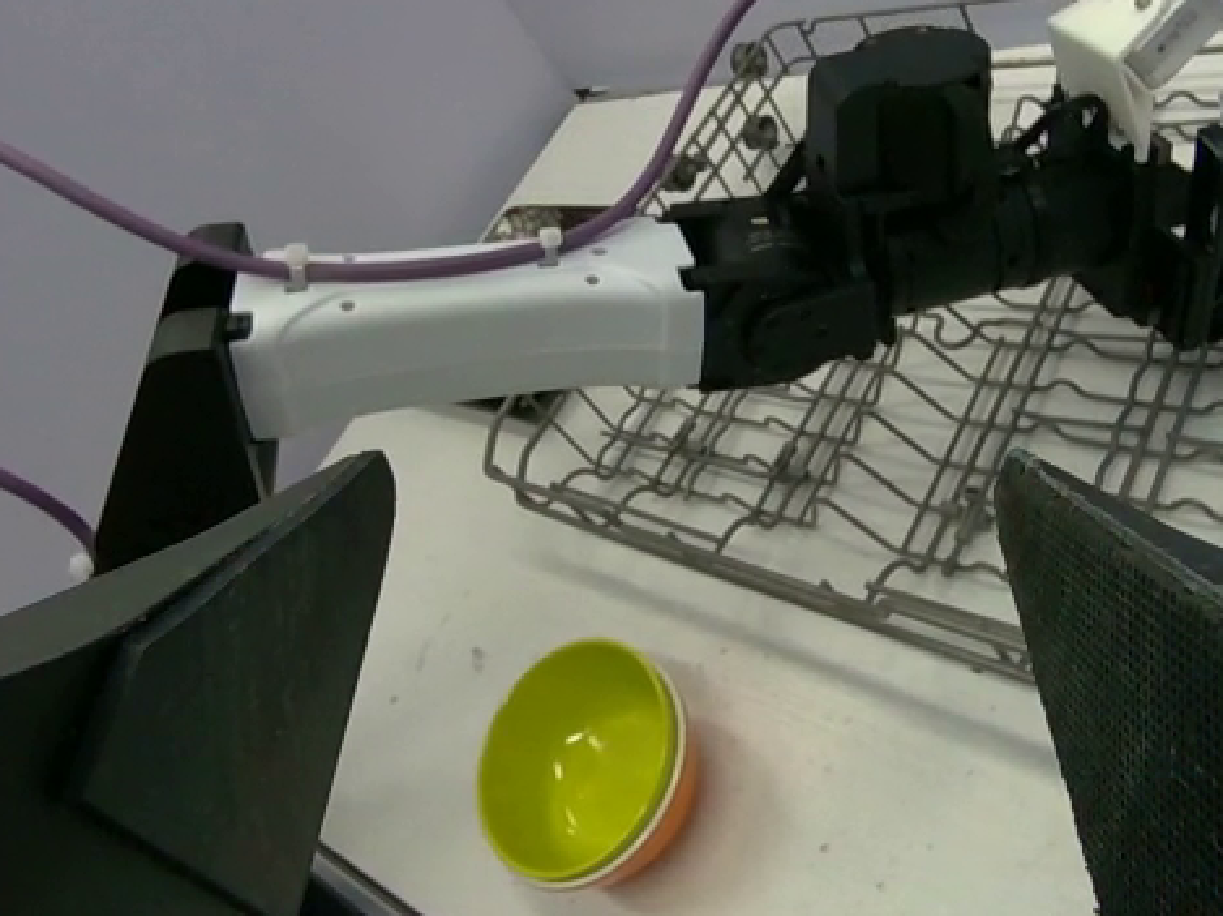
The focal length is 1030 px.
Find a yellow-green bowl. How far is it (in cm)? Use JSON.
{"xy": [580, 747], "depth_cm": 54.8}
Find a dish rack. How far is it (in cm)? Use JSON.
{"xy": [827, 491], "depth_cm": 60.5}
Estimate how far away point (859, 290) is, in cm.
42.1
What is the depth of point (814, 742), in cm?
51.0
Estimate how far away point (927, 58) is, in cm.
39.3
